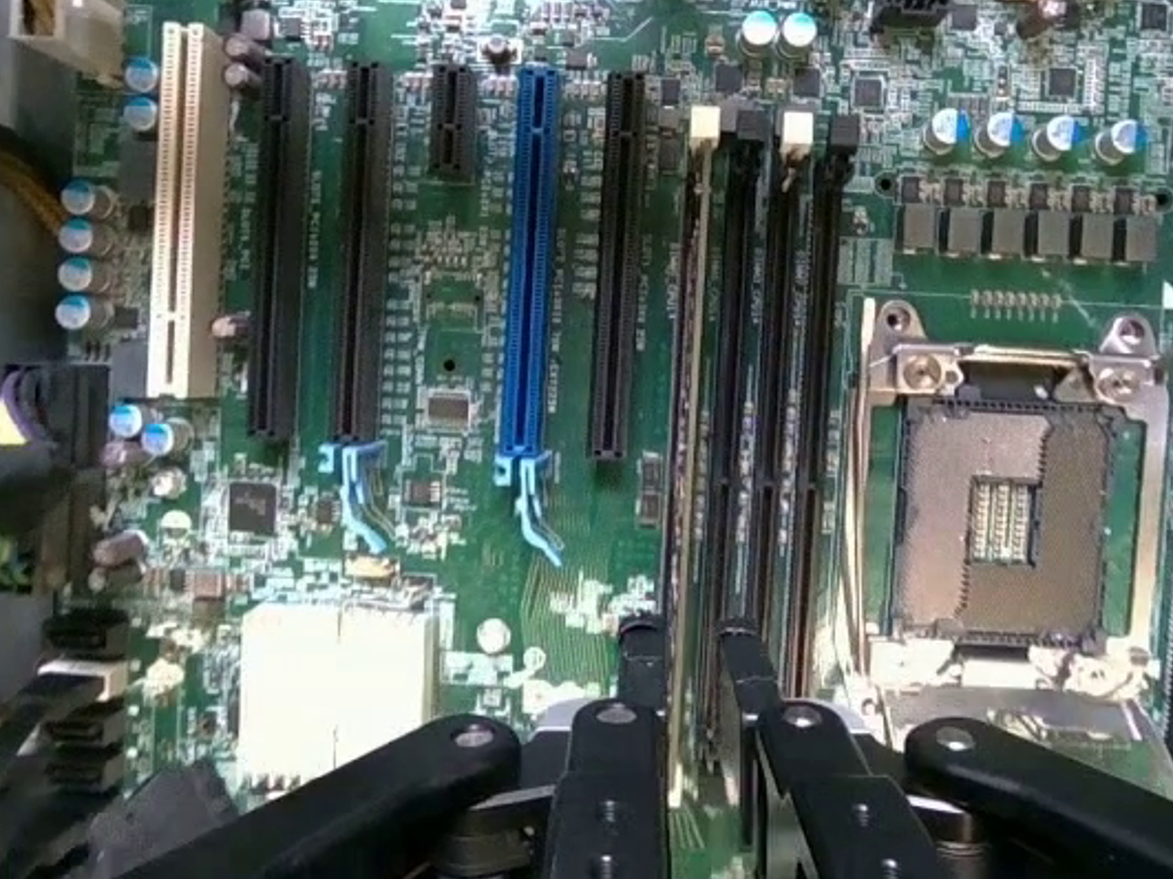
### Sweeping a vertical line from the image's left edge toward its right, would it reach the ram before the open processor socket?
Yes

### If the image were mirrored left-to-right, which side would the ram be on relative to the open processor socket, right or left?
Right

